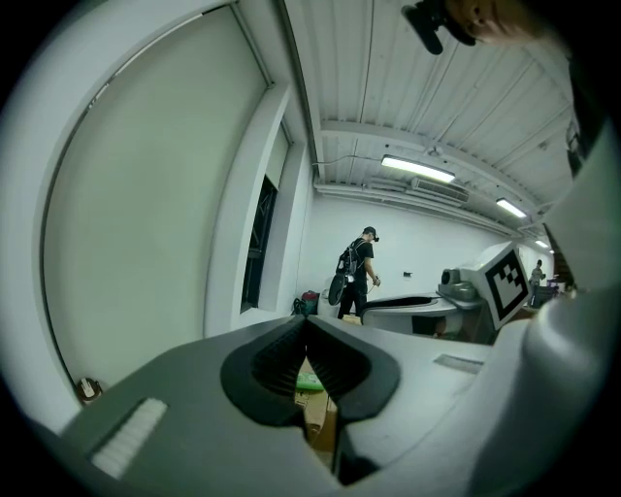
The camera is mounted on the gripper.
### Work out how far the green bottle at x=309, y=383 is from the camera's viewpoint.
0.50 m

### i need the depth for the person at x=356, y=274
2.16 m

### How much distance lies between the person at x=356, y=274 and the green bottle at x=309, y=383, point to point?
1.83 m

